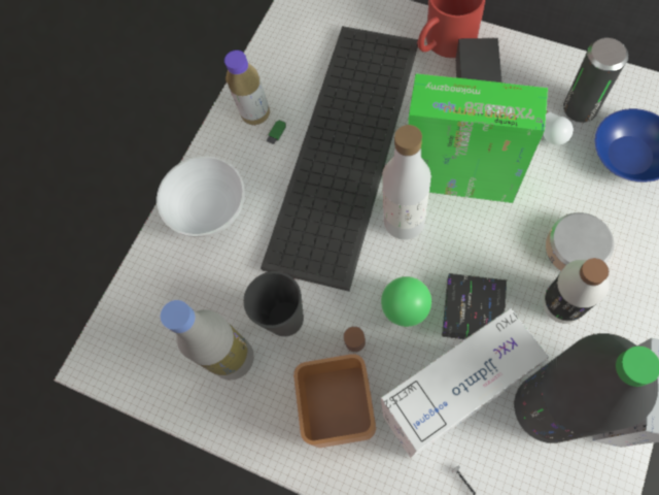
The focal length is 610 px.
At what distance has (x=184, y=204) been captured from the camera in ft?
2.99

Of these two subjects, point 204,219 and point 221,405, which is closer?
point 221,405

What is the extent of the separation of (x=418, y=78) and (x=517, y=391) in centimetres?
41.2

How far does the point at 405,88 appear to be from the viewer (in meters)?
0.94

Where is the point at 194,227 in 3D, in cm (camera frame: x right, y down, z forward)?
(-19.8, -2.9, 89.5)

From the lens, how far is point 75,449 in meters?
1.71

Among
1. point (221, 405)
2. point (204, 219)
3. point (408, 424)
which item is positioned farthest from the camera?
point (204, 219)

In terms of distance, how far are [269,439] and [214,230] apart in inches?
11.47

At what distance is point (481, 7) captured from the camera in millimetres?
886

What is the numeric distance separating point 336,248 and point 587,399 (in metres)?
0.41

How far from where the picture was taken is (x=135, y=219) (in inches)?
76.94

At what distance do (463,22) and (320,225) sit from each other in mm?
371

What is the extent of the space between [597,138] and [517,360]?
1.414ft

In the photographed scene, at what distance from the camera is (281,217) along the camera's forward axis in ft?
2.89

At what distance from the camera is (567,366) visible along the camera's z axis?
54.8cm

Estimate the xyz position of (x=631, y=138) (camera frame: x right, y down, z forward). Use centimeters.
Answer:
(45.1, -16.2, 88.2)

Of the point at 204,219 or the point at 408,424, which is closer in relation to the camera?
the point at 408,424

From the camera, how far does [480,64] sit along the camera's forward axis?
896 millimetres

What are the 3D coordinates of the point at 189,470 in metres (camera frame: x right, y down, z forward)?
(-0.378, 0.605, 1.662)

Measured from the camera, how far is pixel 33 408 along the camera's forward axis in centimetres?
176.7

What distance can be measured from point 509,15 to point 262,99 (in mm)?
567

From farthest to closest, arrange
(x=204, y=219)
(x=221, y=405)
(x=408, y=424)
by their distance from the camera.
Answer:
(x=204, y=219), (x=221, y=405), (x=408, y=424)
